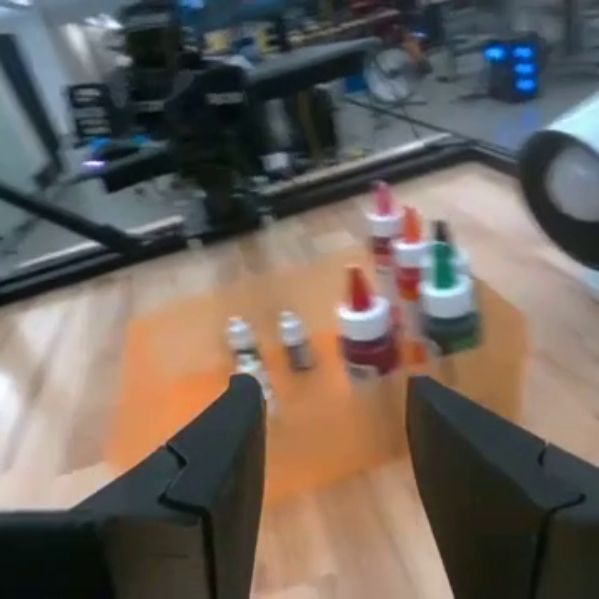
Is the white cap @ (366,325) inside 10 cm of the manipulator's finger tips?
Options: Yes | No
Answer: No
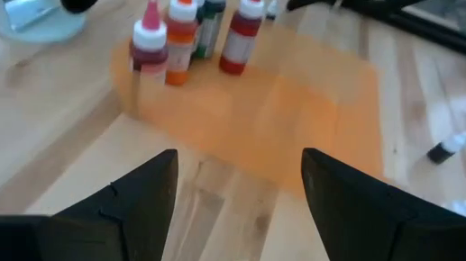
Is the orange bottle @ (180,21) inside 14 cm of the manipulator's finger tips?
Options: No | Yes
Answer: No
